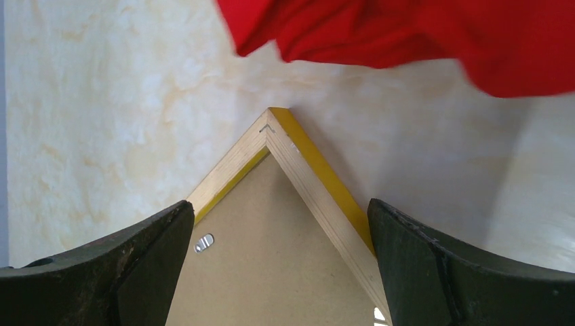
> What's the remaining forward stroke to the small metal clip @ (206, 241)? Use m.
0.018 m
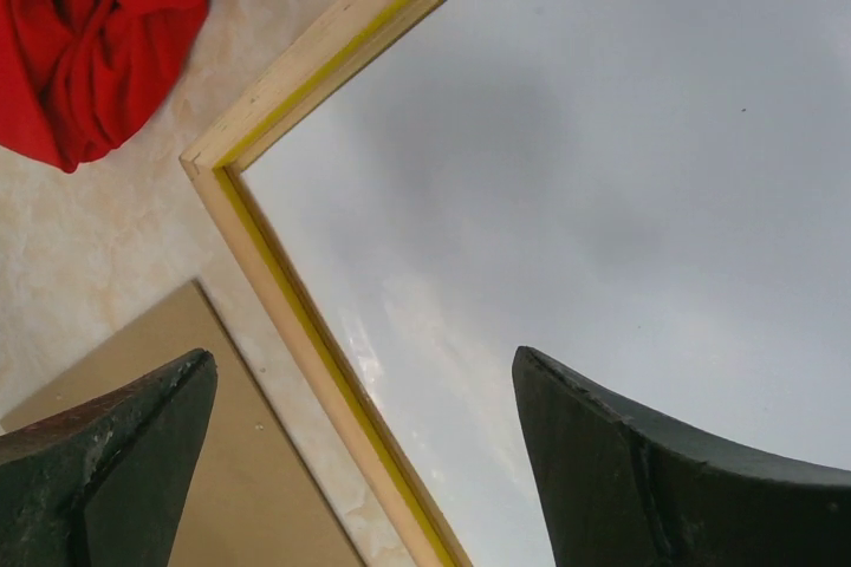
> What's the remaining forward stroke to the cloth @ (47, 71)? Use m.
0.124 m
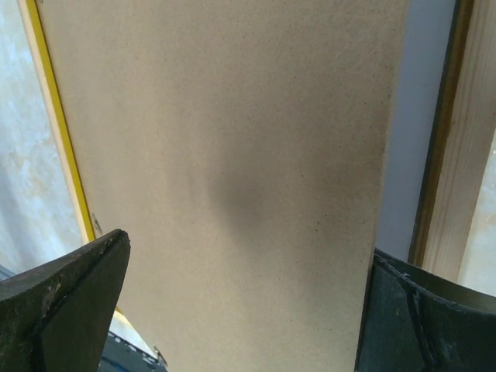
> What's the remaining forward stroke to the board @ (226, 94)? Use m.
0.035 m
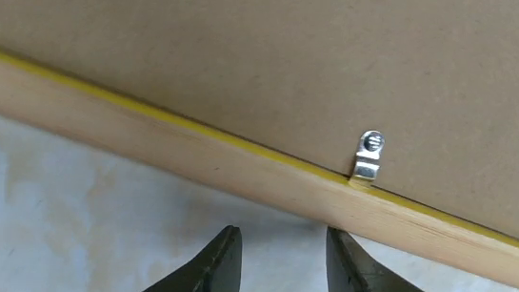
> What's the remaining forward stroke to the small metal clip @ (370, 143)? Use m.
0.019 m
